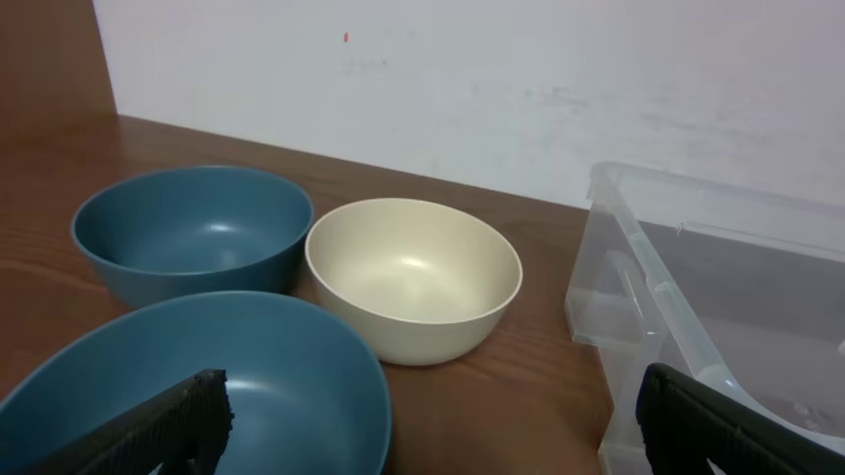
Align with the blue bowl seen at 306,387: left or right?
Left.

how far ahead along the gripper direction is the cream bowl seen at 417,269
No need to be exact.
0.29 metres.

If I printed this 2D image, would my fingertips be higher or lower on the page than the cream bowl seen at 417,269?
Lower.

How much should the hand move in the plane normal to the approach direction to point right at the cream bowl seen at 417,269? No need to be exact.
Left 0.01 metres, then down 0.14 metres.

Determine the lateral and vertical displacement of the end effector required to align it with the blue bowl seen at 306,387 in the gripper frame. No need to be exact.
Left 0.07 metres, then down 0.13 metres.

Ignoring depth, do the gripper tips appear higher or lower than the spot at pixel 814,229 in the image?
Lower.

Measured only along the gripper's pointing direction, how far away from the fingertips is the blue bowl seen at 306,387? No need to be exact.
0.13 metres.

